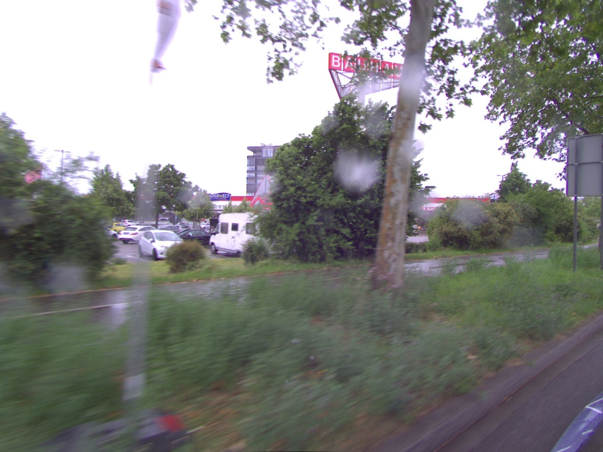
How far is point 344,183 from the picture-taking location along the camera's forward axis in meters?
15.2

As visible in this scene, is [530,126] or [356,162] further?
[530,126]

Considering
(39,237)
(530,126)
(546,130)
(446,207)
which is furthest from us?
(446,207)

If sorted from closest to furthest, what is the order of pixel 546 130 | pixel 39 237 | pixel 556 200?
1. pixel 39 237
2. pixel 546 130
3. pixel 556 200

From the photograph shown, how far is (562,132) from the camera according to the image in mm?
17424

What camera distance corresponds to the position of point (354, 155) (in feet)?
53.3

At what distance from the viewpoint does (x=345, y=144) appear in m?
14.7

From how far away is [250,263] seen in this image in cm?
1281

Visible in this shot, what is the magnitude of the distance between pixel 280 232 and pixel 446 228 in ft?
39.6

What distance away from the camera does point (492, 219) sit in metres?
22.9

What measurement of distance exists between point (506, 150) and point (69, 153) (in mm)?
16953

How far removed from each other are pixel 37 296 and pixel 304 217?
339 inches

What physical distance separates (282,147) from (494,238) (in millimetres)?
15863

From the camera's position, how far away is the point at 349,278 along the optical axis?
687cm

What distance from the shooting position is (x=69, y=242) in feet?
27.4

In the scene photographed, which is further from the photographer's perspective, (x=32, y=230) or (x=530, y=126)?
(x=530, y=126)

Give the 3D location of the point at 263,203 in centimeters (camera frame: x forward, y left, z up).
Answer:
(1471, 151, 86)

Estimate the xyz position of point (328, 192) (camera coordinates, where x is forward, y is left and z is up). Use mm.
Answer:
(15627, -1126, 1359)

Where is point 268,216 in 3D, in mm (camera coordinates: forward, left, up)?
(14208, 1259, 369)

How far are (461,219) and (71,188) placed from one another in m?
19.7

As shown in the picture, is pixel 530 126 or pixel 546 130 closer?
pixel 530 126

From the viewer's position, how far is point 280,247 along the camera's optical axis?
14457 mm

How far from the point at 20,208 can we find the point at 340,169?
418 inches
